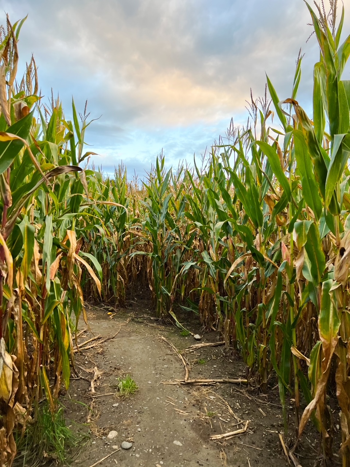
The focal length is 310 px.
Compute the depth of the green corn leaf at pixel <308, 169> in camera coordinates. [m] No need to be exact. Just the number. 1.8
What's the physical length of the fallen corn stalk at pixel <205, 381> in m? No need to be exact. Just the number. 0.8
I'm curious how long the dry corn stalk debris at pixel <231, 433> is. [m] No need to be exact. Just the number. 0.3
Which object has the greater depth, the dry corn stalk debris at pixel <231, 433> or the fallen corn stalk at pixel <205, 381>? fallen corn stalk
